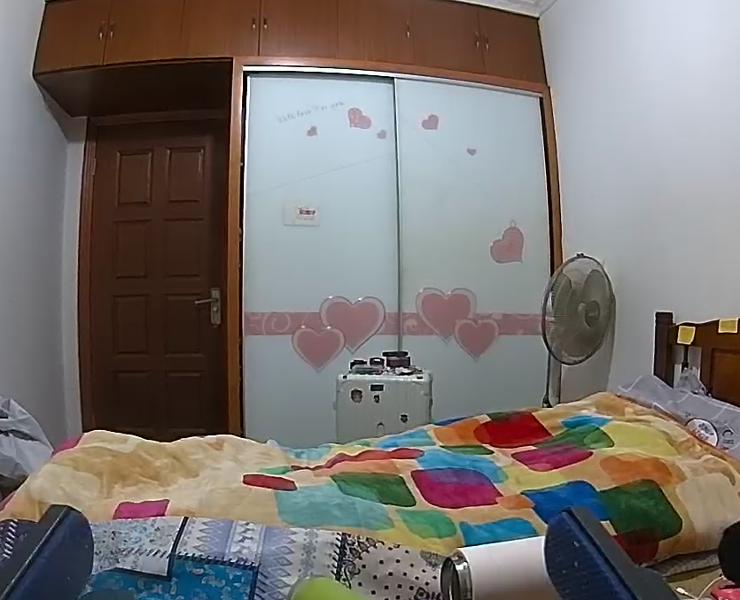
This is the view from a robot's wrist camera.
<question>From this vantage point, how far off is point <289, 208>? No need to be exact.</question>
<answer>Approx. 2.4m</answer>
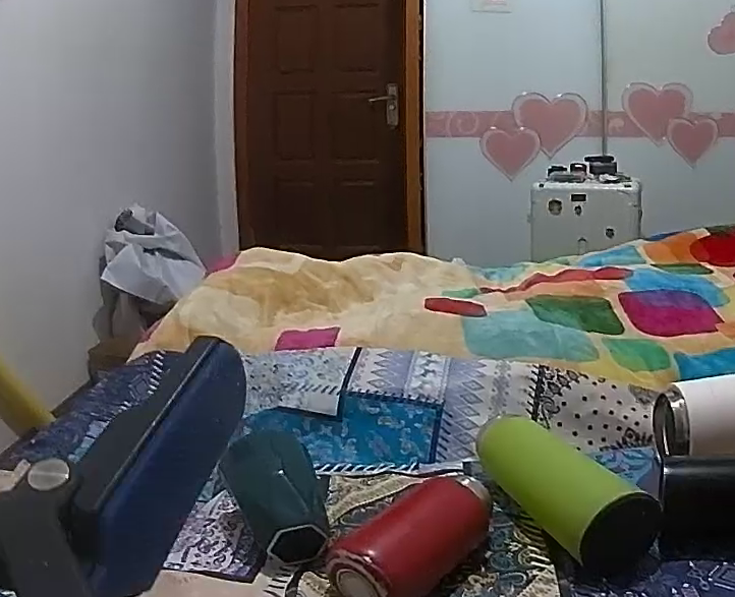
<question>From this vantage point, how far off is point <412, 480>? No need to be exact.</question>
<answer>Approx. 0.5m</answer>
